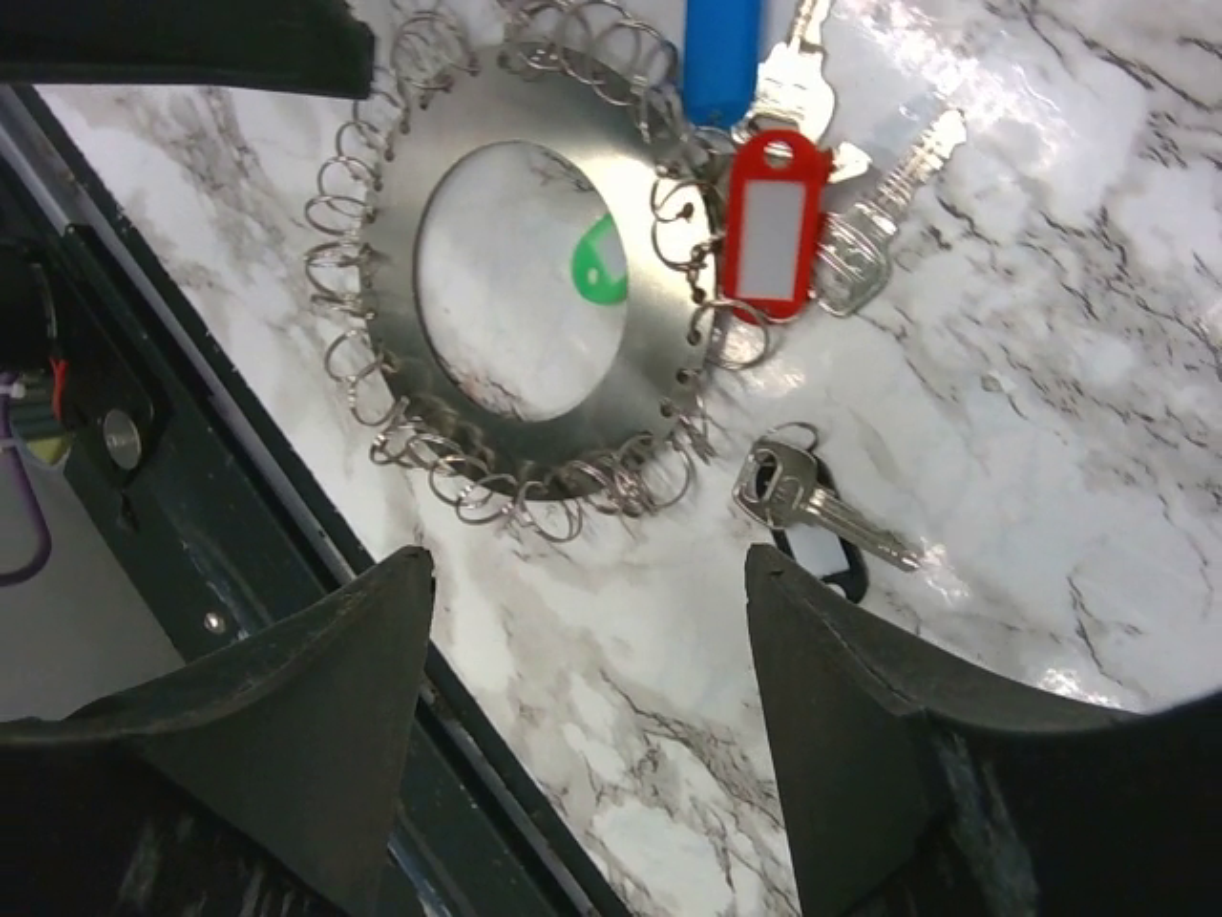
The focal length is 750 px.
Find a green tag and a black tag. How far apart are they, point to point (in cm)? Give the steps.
Green tag: pixel (602, 262), depth: about 22.3 cm
Black tag: pixel (821, 554), depth: about 20.9 cm
Gap in the image plane: about 10.5 cm
Depth gap = 22.3 - 20.9 = 1.4 cm
Distance = sqrt(gap in the image plane^2 + depth gap^2) = sqrt(10.5^2 + 1.4^2) = 10.6 cm
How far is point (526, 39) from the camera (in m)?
0.222
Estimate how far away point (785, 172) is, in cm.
17.9
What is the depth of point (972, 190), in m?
0.173
